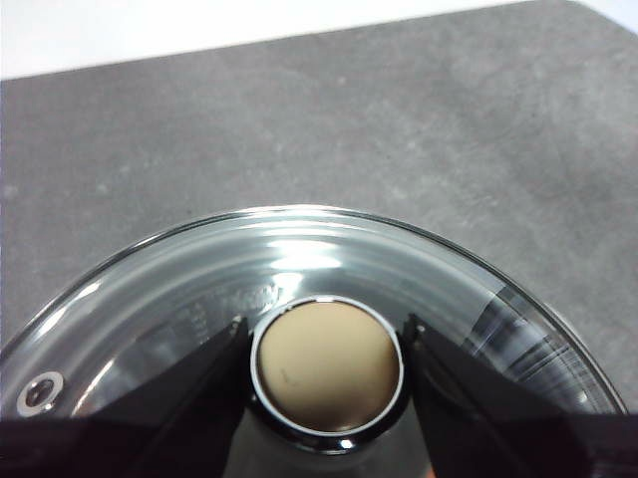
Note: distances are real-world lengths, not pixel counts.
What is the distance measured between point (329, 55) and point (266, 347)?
23.09 inches

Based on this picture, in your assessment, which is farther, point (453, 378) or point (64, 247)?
point (64, 247)

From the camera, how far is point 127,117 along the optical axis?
51.5 cm

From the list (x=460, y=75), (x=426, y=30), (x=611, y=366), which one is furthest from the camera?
(x=426, y=30)

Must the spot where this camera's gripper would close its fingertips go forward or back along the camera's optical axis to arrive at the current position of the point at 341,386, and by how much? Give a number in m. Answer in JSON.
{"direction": "back", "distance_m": 0.027}

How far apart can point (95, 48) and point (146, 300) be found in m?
0.494

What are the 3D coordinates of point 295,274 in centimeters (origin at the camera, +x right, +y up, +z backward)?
(-1.4, -1.5, -19.9)

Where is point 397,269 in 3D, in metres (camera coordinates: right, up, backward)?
(0.031, -0.013, -0.197)

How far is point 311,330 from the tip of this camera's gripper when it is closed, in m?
0.019

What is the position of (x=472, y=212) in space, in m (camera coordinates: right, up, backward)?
(0.146, 0.027, -0.454)

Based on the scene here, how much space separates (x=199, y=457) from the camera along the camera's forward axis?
89mm

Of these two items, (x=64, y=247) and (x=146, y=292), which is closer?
(x=146, y=292)

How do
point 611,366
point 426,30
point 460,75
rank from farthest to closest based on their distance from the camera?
1. point 426,30
2. point 460,75
3. point 611,366

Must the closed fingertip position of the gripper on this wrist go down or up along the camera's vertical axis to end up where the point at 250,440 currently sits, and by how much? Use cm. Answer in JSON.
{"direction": "down", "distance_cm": 2.6}

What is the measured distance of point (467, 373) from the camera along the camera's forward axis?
94 mm

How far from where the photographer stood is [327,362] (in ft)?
0.358

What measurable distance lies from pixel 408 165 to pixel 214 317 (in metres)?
0.350

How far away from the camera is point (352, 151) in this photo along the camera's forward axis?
0.497 metres

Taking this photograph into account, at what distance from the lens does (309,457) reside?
104 mm

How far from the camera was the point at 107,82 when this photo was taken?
55.3 cm

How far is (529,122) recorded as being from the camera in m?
0.559

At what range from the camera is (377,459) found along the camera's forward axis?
0.443 ft

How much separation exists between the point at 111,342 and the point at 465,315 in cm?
13.9

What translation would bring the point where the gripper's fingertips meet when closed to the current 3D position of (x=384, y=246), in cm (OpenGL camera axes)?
(2.6, 2.4, -6.8)

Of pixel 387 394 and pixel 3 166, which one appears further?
pixel 3 166

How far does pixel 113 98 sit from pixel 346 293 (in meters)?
0.470
